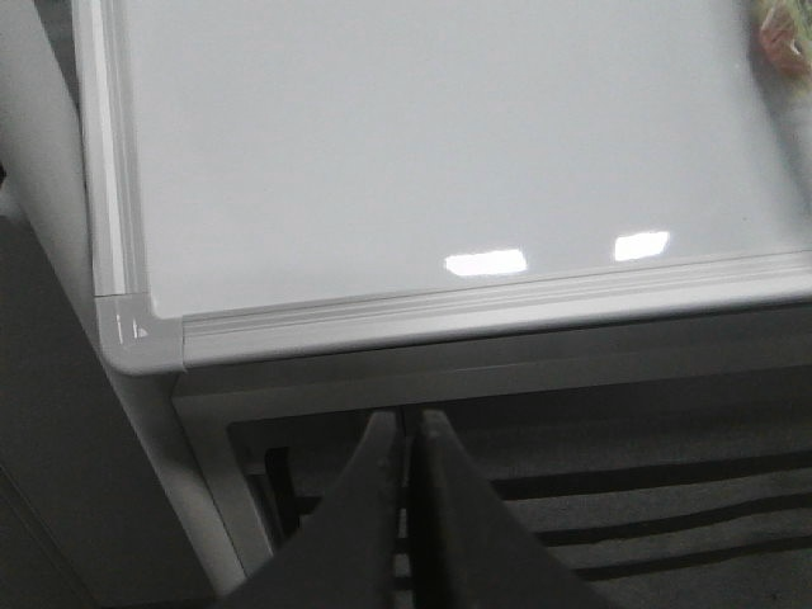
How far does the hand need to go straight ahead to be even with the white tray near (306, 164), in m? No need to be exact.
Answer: 0.14 m
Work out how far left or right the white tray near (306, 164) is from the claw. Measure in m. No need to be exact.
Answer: left: 0.04 m
